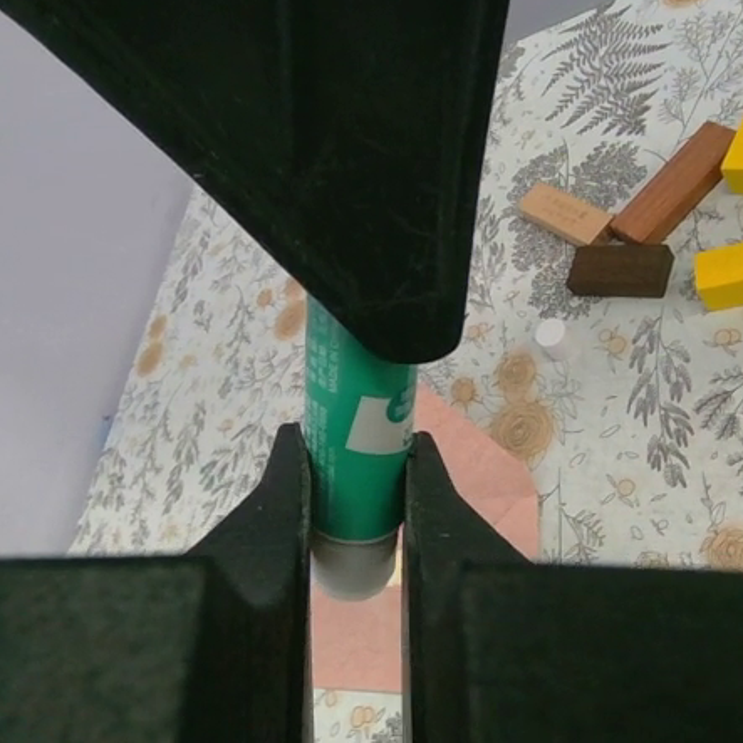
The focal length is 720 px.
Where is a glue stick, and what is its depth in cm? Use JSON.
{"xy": [358, 386], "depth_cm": 11.3}
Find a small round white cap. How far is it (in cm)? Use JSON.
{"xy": [353, 566], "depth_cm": 12.7}
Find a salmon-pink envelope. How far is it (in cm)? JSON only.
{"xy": [353, 626], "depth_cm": 45.3}
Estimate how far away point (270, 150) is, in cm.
9.0
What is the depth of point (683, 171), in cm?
44.5
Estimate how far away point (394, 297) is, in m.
0.100
